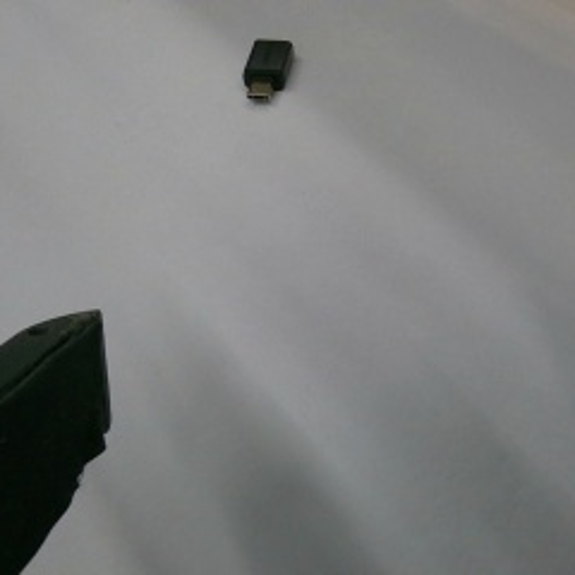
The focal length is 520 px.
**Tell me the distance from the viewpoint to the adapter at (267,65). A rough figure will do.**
Depth: 18 cm.

